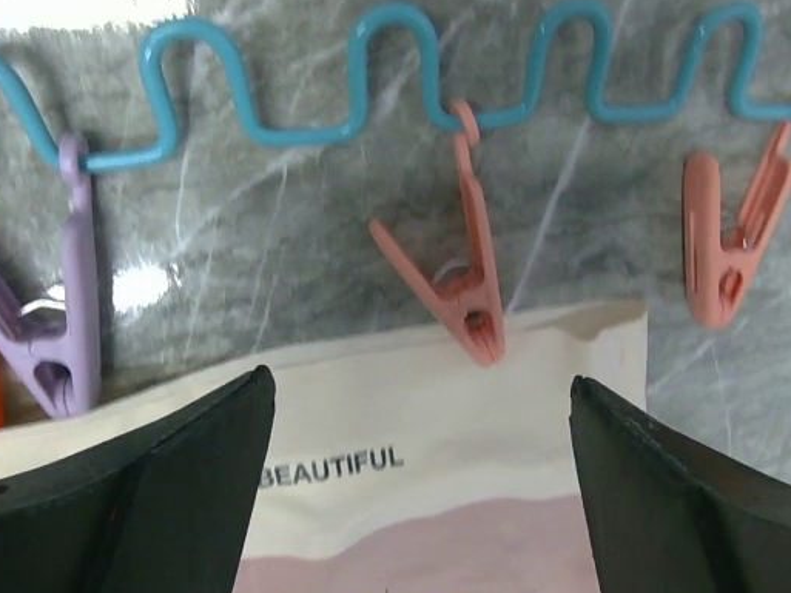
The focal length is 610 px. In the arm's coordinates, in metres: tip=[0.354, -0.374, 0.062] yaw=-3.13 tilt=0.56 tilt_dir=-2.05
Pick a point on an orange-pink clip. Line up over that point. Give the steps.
Orange-pink clip: at (466, 304)
Going straight down, the gripper lands at: (385, 315)
Gap right in the image ~ 0.021 m
Gap up in the image ~ 0.008 m
Image right, in the arm's axes = (cos(yaw), sin(yaw)) = (cos(-3.13), sin(-3.13)) = (-1.000, -0.012)
Image up, in the arm's axes = (-sin(yaw), cos(yaw)) = (0.012, -1.000)
Move = gap right * image right + gap up * image up = 0.021 * (-1.000, -0.012) + 0.008 * (0.012, -1.000) = (-0.021, -0.008) m
Goal = tip + move = (0.354, -0.374) + (-0.021, -0.008) = (0.333, -0.382) m
Distance to move = sqrt((-0.021)**2 + (-0.008)**2) = 0.022 m
Lined up already (within 0.02 m)? 0.022 >= 0.02, so no
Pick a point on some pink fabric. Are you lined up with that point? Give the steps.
Pink fabric: at (480, 592)
Going straight down, the gripper lands at: (385, 315)
Gap right in the image ~ 0.035 m
Gap up in the image ~ -0.127 m
Image right, in the arm's axes = (cos(yaw), sin(yaw)) = (cos(-3.13), sin(-3.13)) = (-1.000, -0.012)
Image up, in the arm's axes = (-sin(yaw), cos(yaw)) = (0.012, -1.000)
Move = gap right * image right + gap up * image up = 0.035 * (-1.000, -0.012) + (-0.127) * (0.012, -1.000) = (-0.037, 0.127) m
Goal = tip + move = (0.354, -0.374) + (-0.037, 0.127) = (0.317, -0.247) m
Distance to move = sqrt((-0.037)**2 + 0.127**2) = 0.132 m
Lined up (within 0.02 m)? 0.132 >= 0.02, so no
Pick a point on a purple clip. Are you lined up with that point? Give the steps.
Purple clip: at (54, 356)
Going straight down, the gripper lands at: (385, 315)
Gap right in the image ~ -0.091 m
Gap up in the image ~ 0.003 m
Image right, in the arm's axes = (cos(yaw), sin(yaw)) = (cos(-3.13), sin(-3.13)) = (-1.000, -0.012)
Image up, in the arm's axes = (-sin(yaw), cos(yaw)) = (0.012, -1.000)
Move = gap right * image right + gap up * image up = -0.091 * (-1.000, -0.012) + 0.003 * (0.012, -1.000) = (0.091, -0.002) m
Goal = tip + move = (0.354, -0.374) + (0.091, -0.002) = (0.445, -0.376) m
Distance to move = sqrt(0.091**2 + (-0.002)**2) = 0.091 m
Lined up (within 0.02 m)? 0.091 >= 0.02, so no
